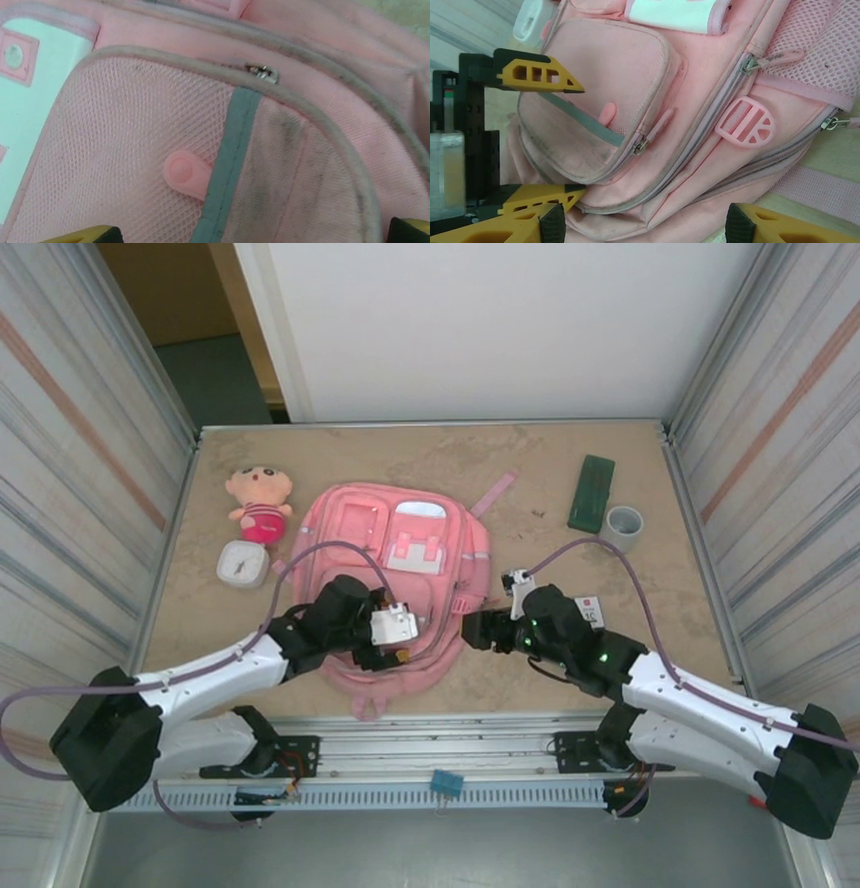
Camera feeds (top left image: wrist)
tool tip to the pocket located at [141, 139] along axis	2.3 cm.
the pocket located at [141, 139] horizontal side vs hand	Left.
